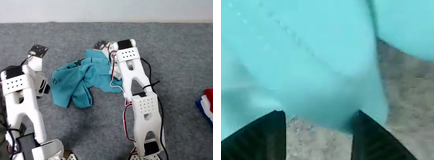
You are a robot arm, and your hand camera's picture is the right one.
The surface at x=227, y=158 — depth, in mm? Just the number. 103
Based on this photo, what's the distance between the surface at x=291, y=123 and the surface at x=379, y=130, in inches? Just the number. 1.9
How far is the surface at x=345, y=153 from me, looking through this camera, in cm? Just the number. 16.1
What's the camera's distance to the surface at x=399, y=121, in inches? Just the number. 6.0
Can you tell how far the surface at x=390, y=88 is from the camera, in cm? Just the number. 14.5
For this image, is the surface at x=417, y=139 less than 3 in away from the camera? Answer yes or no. no
